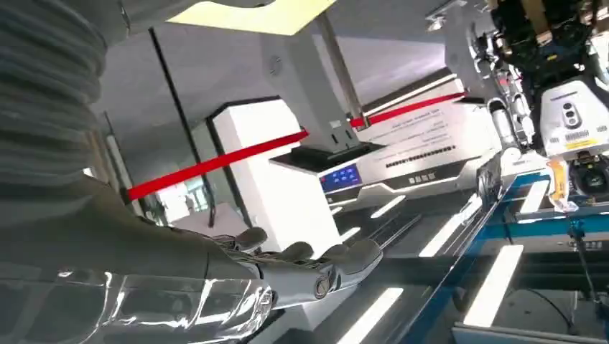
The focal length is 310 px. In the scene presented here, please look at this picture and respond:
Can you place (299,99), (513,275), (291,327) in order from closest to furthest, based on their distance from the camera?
(299,99)
(513,275)
(291,327)

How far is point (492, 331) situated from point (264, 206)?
235.9 centimetres

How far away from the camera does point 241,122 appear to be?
140.87 inches

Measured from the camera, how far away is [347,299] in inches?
158.47

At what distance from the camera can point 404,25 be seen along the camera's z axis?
3.12 m

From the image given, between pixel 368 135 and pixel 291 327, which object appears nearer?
pixel 291 327

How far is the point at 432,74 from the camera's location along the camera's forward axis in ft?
21.63

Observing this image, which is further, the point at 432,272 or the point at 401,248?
the point at 401,248

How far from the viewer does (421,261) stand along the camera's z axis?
157.83 inches

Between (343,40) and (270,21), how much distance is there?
2.67m

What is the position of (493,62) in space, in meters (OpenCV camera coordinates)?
(1.079, -0.643, 1.760)

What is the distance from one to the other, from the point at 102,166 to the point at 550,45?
7.001 ft

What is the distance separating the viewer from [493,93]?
68.09 inches

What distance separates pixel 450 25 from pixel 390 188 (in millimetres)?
5841

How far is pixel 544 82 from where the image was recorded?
5.341 ft

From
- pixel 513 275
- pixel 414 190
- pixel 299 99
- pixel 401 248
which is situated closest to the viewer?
pixel 299 99

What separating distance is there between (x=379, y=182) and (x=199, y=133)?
5747mm

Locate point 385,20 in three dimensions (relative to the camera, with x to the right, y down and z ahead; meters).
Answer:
(0.727, -1.405, 2.802)

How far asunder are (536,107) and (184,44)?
205.9 cm

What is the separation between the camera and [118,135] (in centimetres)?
320.2

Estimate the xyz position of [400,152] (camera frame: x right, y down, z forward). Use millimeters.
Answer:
(2432, -575, 7930)

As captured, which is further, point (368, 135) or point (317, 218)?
point (368, 135)

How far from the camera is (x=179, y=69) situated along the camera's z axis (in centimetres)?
228.1
